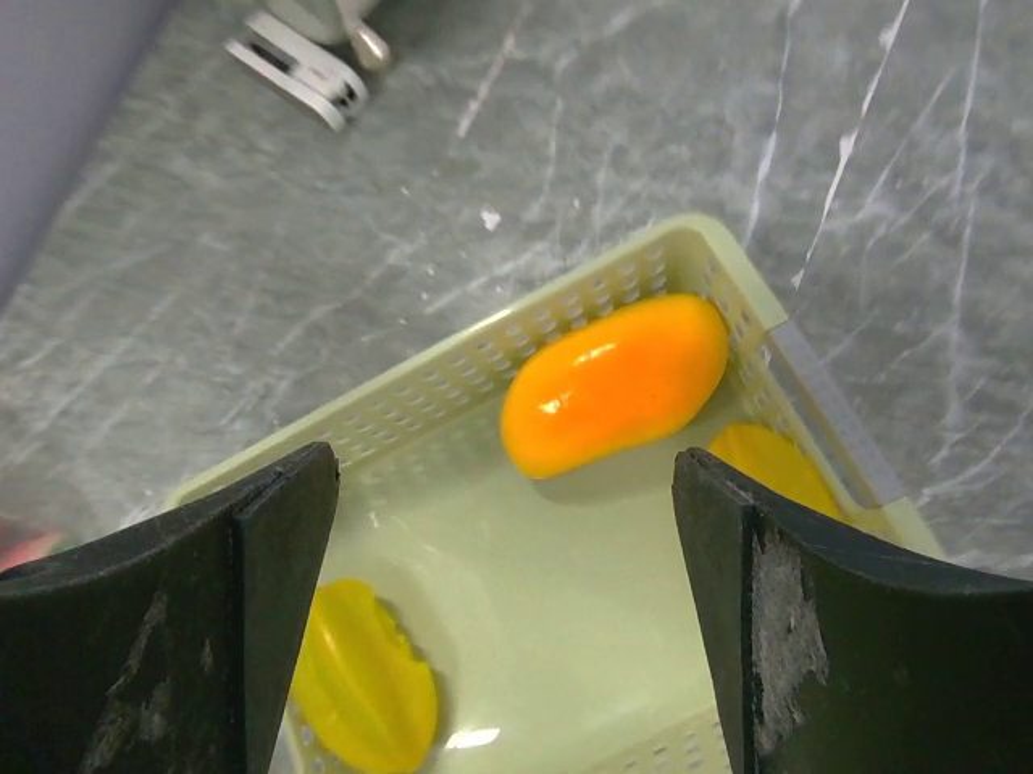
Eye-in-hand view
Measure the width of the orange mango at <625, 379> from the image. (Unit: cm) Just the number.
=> 6.2
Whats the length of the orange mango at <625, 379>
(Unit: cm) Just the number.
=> 11.4
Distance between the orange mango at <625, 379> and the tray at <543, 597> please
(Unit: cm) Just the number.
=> 12.4
